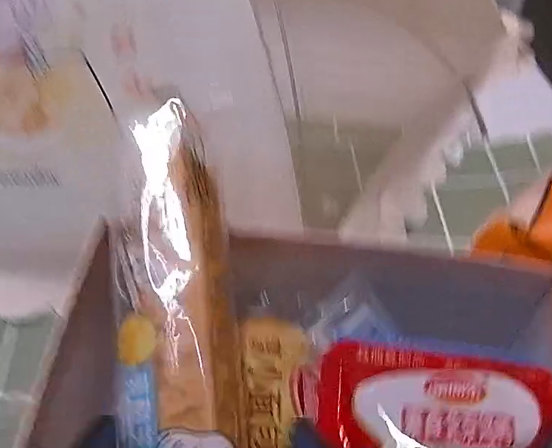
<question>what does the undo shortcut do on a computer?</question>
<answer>reverses your last action</answer>
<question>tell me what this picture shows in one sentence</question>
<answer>a blurry close-up of an open box with several packaged snacks in it, on a green surface with white lines.</answer>
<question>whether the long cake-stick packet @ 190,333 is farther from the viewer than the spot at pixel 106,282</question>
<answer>No.</answer>
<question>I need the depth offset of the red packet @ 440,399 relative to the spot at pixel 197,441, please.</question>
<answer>From the viewpoint, the red packet @ 440,399 is farther than the spot at pixel 197,441 by approximately 6.6 centimeters.</answer>
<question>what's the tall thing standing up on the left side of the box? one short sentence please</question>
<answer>it's a long brown snack in a shiny clear wrapper.</answer>
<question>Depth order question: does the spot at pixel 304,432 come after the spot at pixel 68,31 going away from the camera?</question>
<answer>No.</answer>
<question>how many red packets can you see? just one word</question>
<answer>one</answer>
